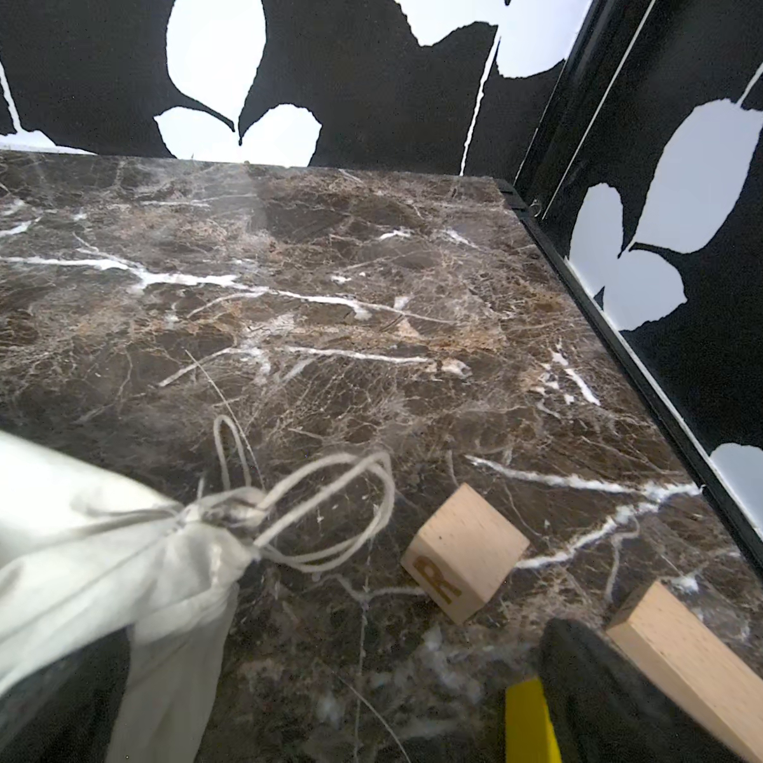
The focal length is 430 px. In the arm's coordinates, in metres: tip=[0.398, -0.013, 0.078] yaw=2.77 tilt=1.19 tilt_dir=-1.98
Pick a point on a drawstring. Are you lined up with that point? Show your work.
Drawstring: at (242, 504)
Spot straight below the gripper: (312, 691)
Offset right in the image: about -0.032 m
Offset up in the image: about 0.062 m
Image right, in the arm's axes = (cos(yaw), sin(yaw)) = (cos(2.77), sin(2.77)) = (-0.932, 0.363)
Image up, in the arm's axes = (-sin(yaw), cos(yaw)) = (-0.363, -0.932)
Move = offset right * image right + offset up * image up = -0.032 * (-0.932, 0.363) + 0.062 * (-0.363, -0.932) = (0.007, -0.069) m
Goal = tip + move = (0.398, -0.013) + (0.007, -0.069) = (0.405, -0.082) m
Length of the move = sqrt(0.007^2 + (-0.069)^2) = 0.069 m
Lined up (within 0.02 m)? 0.069 >= 0.02, so no
